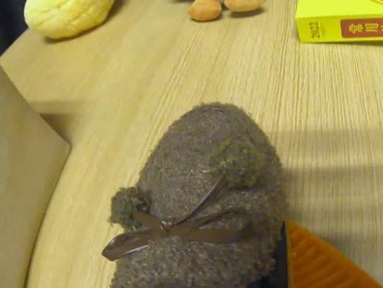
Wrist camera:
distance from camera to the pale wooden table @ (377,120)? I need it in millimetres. 247 millimetres
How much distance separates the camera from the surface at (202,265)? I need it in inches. 4.1 inches
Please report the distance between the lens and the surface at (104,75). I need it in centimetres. 40.6 centimetres
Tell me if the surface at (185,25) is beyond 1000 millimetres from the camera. no
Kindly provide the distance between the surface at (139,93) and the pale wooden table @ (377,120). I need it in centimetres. 25.6 centimetres
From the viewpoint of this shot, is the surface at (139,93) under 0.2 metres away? no
